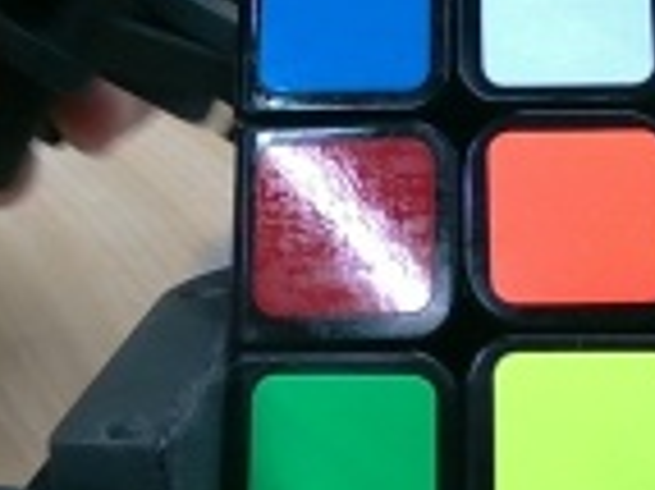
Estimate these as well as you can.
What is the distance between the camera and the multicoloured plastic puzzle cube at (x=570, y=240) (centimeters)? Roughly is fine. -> around 8 cm
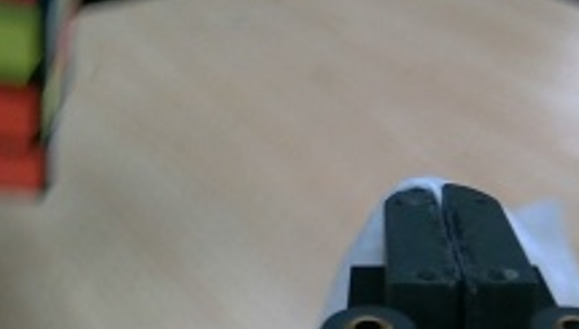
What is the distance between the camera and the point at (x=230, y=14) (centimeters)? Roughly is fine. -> around 44 cm
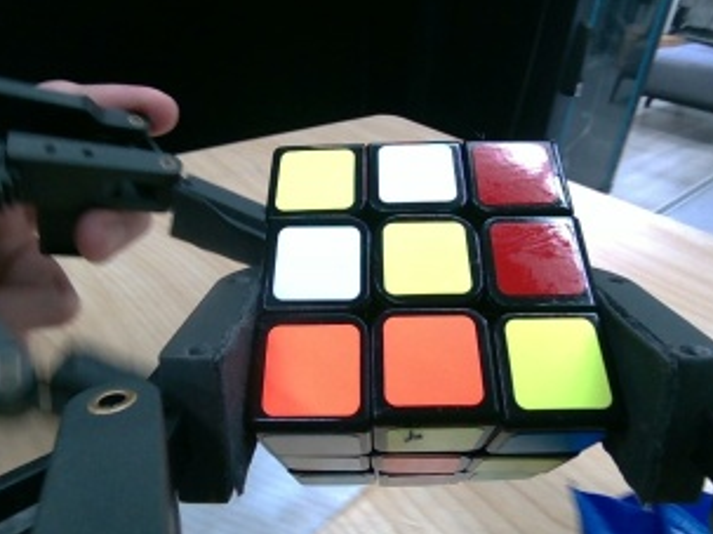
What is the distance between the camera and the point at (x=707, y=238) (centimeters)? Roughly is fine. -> around 42 cm
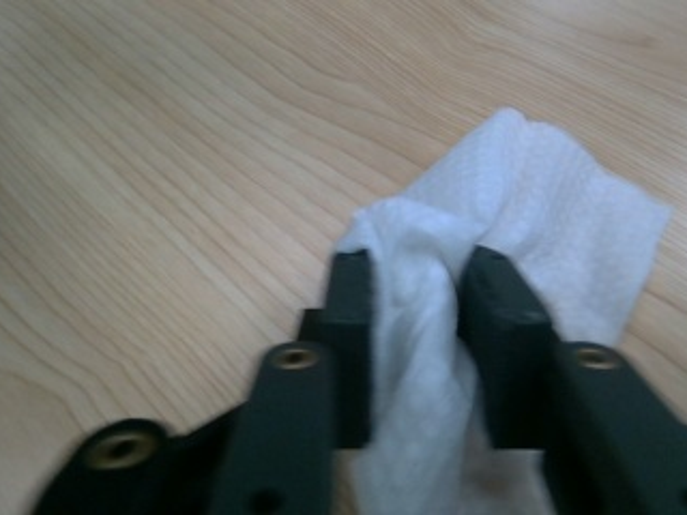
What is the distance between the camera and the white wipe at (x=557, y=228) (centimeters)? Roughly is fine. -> around 11 cm
